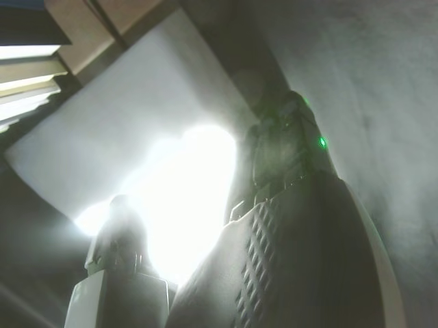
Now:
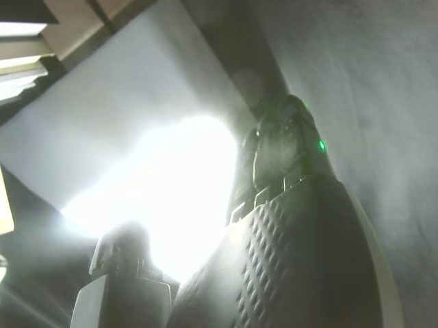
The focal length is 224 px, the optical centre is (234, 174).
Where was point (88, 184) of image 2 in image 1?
[100, 194]
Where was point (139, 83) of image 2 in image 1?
[147, 96]
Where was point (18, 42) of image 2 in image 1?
[33, 62]
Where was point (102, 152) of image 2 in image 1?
[113, 163]
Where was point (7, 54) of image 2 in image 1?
[24, 73]
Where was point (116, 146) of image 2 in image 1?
[126, 157]
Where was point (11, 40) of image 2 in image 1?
[27, 61]
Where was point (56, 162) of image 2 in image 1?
[69, 173]
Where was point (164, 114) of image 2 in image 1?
[172, 125]
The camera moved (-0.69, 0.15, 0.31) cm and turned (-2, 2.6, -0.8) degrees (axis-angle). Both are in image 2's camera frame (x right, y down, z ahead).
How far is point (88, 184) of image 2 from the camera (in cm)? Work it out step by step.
In image 1: (100, 194)
Lens distortion: small
Without the rotation = (100, 194) rotated by (2, -2.6, 0.8) degrees = (86, 185)
Shift in x = 86 - 88 = -2 px, too small to triangulate
Depth by eye: about 46.8 cm
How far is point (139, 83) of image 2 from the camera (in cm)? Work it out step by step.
In image 1: (147, 96)
Lens distortion: small
Without the rotation = (147, 96) rotated by (2, -2.6, 0.8) degrees = (135, 84)
Shift in x = 135 - 139 = -4 px, too small to triangulate
Depth by eye: about 35.5 cm
